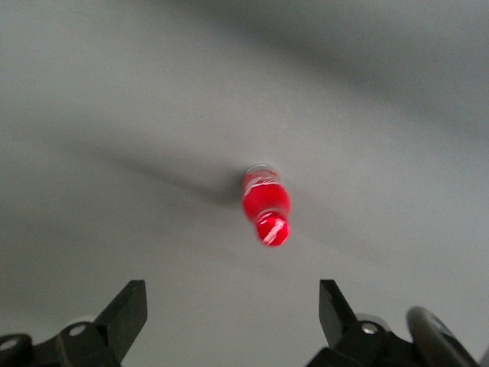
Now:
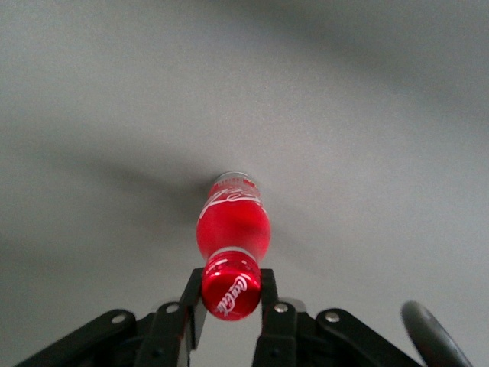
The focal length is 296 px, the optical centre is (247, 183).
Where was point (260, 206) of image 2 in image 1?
[284, 188]
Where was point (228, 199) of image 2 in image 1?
[263, 183]
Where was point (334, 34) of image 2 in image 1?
[340, 63]
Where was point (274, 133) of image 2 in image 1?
[294, 136]
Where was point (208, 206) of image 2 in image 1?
[251, 187]
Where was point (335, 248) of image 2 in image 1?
[338, 223]
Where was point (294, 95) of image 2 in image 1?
[309, 108]
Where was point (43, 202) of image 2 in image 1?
[125, 184]
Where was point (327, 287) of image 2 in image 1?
[332, 252]
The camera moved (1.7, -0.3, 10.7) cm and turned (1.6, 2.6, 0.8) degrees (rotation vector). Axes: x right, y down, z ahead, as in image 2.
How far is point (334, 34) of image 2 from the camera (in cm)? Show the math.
In image 1: (340, 63)
Lens distortion: small
With the camera's turn undone = (340, 63) rotated by (-1.6, -2.6, -0.8) degrees = (323, 73)
Shift in y = 73 - 34 = 39 px
Pixels from centre = 73 - 183 = -110 px
Depth = (focal length * move down - pixels from centre * move ahead) / shift = (296 * (-0.3) - (-110) * 10.7) / 39 = (-88.8 - (-1177)) / 39 = 1088.2 / 39 = 27.9 cm
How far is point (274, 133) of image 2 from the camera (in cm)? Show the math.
In image 1: (294, 136)
Lens distortion: small
With the camera's turn undone = (294, 136) rotated by (-1.6, -2.6, -0.8) degrees = (280, 144)
Shift in y = 144 - 133 = 11 px
Pixels from centre = 144 - 183 = -39 px
Depth = (focal length * move down - pixels from centre * move ahead) / shift = (296 * (-0.3) - (-39) * 10.7) / 11 = (-88.8 - (-417.3)) / 11 = 328.5 / 11 = 29.9 cm
